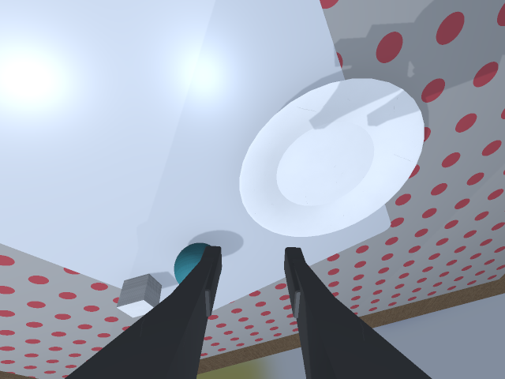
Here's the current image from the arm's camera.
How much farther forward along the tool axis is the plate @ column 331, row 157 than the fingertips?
Around 12.9cm forward.
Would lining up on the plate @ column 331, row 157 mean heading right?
yes
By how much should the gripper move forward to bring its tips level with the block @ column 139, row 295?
I'd say 13.5cm.
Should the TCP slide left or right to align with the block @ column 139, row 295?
Left, no doubt.
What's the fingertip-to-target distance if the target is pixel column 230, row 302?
34.0cm in a straight line.
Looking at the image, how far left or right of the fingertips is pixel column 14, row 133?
Approximately 18.5cm to the left.
